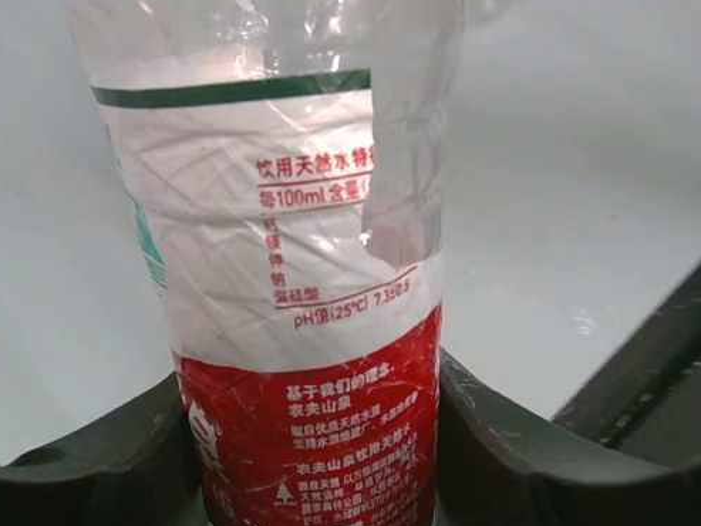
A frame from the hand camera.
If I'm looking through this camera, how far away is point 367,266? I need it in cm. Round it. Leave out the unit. 8
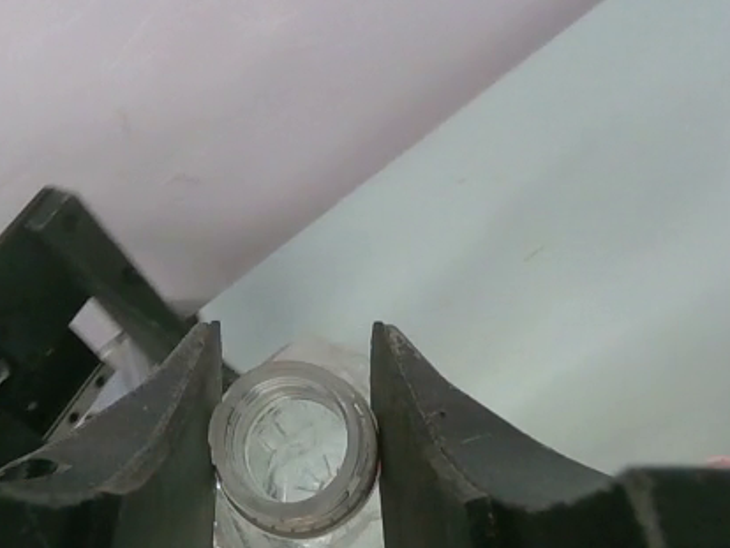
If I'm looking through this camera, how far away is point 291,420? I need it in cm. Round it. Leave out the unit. 13
